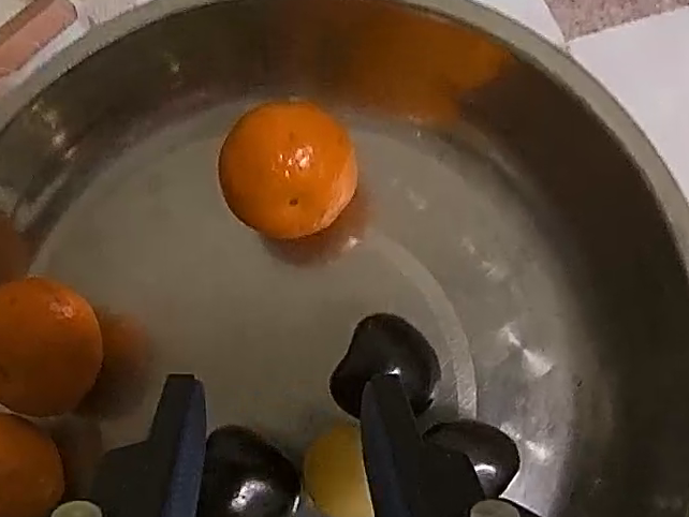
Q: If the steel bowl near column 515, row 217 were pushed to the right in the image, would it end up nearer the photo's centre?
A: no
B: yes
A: A
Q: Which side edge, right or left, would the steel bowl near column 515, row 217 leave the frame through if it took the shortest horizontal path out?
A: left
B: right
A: B
